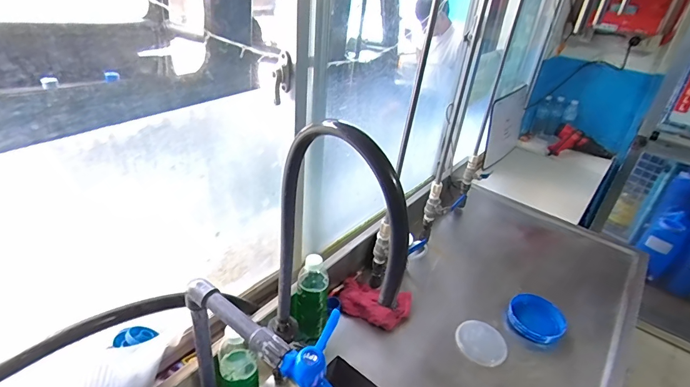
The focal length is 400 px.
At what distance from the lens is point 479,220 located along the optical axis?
1.272 m

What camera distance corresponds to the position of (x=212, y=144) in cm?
68.2

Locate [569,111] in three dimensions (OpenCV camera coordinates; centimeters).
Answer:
(108.0, -39.6, 190.8)

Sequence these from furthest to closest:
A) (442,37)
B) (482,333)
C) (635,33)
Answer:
(442,37), (635,33), (482,333)

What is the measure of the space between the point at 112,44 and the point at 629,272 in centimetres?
129.0

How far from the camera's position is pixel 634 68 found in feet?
5.384

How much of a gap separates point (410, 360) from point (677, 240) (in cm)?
199.2

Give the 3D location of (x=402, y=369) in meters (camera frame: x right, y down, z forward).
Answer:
(0.113, 0.348, 0.779)

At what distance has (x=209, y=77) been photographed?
619 mm

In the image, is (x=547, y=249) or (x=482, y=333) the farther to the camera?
(x=547, y=249)

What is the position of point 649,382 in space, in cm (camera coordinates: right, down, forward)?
(129.4, 80.3, 168.1)

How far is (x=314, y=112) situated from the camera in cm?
80.2

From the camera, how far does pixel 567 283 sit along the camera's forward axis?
105.1 centimetres

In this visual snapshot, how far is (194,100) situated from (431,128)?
2.627ft

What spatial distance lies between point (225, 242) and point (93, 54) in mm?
410

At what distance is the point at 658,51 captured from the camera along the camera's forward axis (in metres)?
1.630

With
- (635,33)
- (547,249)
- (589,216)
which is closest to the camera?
(547,249)

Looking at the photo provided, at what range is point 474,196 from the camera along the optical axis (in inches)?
55.86

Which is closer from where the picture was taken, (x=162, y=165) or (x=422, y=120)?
(x=162, y=165)

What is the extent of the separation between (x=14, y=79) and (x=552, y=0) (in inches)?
73.13

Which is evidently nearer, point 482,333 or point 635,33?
point 482,333

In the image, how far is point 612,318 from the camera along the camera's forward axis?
0.963m

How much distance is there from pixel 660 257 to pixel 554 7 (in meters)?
1.460
